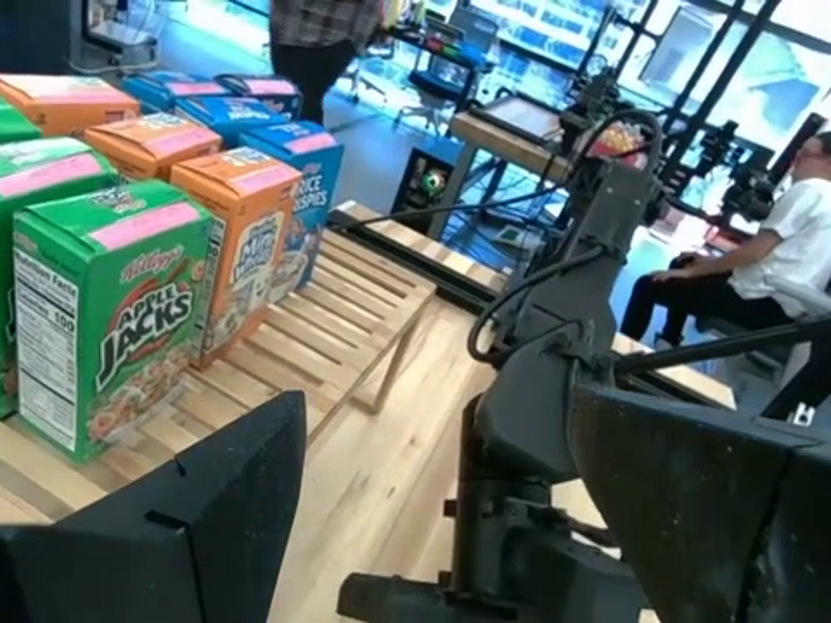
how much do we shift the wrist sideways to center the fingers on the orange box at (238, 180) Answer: About 8.8 centimetres to the left.
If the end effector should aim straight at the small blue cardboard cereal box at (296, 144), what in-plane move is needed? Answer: About 6.8 centimetres to the left and 3.7 centimetres up.
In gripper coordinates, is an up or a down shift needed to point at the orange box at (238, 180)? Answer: For pointing at the orange box at (238, 180), the required vertical shift in the gripper's frame is up.
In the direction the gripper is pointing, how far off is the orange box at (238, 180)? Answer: About 20.3 centimetres.
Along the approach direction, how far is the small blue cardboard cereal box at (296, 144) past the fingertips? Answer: The small blue cardboard cereal box at (296, 144): 28.2 centimetres.
